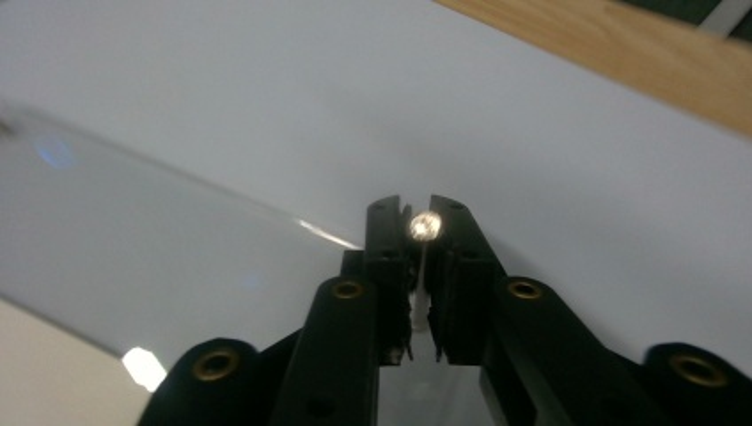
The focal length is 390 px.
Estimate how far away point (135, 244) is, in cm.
15.0
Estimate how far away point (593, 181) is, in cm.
14.6
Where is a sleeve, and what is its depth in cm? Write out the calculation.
Position in the image: (133, 240)
Edge pixels: (108, 346), (176, 176)
Size in pixels = √((176 − 108)² + (346 − 176)²) = 183 px
True size ≈ 6.9 cm
Depth = focal length × true size / size in pixels = 390 × 6.9 / 183 = 14.7 cm
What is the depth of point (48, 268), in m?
0.148
